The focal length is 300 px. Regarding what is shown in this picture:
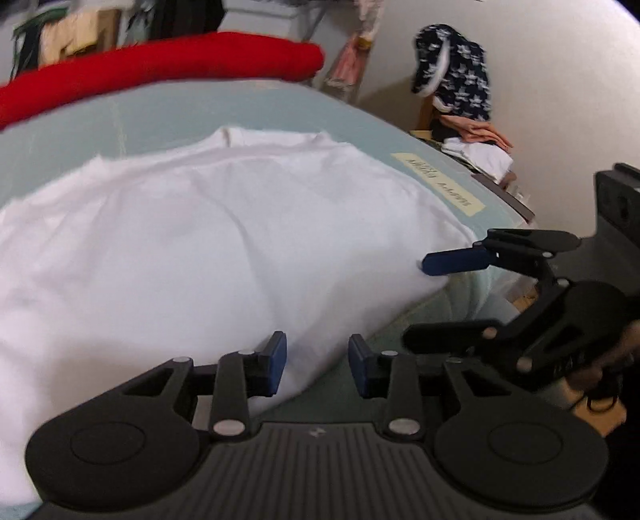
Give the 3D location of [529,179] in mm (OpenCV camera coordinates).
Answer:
(1050, -436, 1149)

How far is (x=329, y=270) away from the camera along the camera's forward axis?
0.192m

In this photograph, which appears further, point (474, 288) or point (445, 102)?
point (445, 102)

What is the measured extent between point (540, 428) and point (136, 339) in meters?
0.163

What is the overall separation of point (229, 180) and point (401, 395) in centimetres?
21.1

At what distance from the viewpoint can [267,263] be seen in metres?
0.178

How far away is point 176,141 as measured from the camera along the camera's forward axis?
0.320 metres

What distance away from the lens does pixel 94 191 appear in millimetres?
193

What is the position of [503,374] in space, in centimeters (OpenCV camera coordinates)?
(7.9, 4.5, 10.2)

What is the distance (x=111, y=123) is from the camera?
0.353m

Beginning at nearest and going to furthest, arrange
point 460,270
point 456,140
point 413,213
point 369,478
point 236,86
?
point 369,478, point 460,270, point 413,213, point 236,86, point 456,140

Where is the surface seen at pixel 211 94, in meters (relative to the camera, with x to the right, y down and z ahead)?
(-0.231, -0.376, 0.536)

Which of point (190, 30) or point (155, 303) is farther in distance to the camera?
point (190, 30)

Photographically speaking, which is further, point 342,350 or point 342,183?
point 342,183

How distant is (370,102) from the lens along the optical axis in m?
1.828

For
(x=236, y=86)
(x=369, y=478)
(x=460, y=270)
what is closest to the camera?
(x=369, y=478)

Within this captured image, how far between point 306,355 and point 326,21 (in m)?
2.762

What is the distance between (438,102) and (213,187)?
1.255 meters

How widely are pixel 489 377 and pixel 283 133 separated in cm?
36.2

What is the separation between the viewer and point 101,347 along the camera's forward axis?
11.5cm

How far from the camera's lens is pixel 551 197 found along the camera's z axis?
3.562 feet

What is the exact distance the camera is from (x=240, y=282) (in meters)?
0.164

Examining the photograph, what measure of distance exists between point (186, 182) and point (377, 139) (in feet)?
1.285
